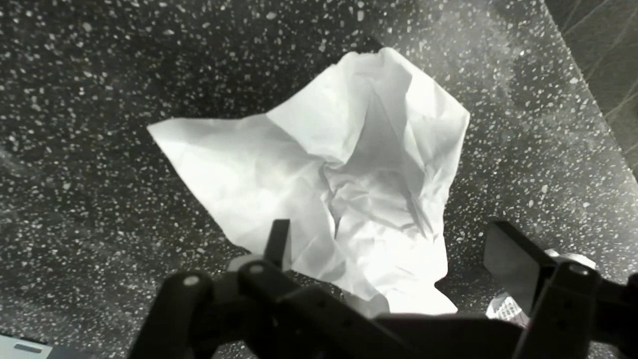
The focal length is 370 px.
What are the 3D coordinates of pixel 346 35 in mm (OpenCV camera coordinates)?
(12, -67, 166)

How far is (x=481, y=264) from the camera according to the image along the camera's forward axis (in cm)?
24.7

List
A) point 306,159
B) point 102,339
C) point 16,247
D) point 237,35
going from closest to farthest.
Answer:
point 237,35 < point 306,159 < point 16,247 < point 102,339

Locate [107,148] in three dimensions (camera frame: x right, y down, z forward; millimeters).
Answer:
(-106, -16, 182)

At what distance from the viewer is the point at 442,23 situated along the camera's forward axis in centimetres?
16.8

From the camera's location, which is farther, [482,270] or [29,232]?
[482,270]

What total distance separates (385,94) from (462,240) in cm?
11.9

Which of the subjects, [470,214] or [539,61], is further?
[470,214]

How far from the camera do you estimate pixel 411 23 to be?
6.56 inches

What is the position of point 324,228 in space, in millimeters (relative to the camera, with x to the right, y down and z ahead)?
(2, 25, 195)

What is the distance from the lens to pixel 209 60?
16.6cm

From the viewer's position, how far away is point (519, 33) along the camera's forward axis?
0.570ft

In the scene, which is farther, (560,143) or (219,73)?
(560,143)

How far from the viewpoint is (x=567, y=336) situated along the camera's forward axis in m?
0.077

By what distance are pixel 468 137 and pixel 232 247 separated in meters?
0.149

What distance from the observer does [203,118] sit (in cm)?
17.9

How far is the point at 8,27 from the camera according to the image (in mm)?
153

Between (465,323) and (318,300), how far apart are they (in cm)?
3.6

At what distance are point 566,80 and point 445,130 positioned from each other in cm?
7.6

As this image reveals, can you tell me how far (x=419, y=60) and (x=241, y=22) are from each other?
0.084 metres

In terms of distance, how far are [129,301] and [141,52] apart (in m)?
0.158

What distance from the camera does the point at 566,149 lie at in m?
0.209

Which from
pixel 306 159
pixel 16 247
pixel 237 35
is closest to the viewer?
pixel 237 35
